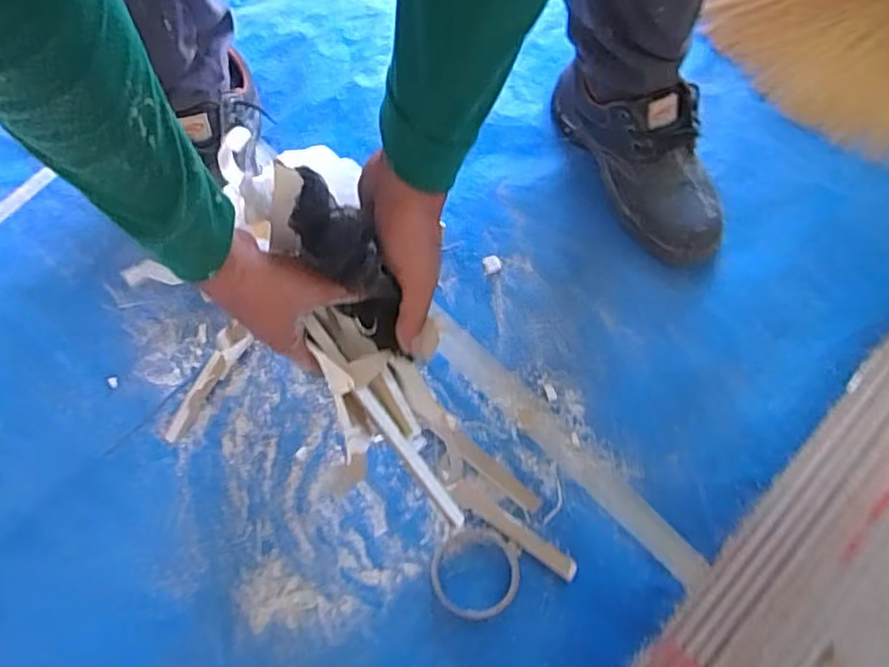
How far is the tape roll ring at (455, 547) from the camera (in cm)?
67.4
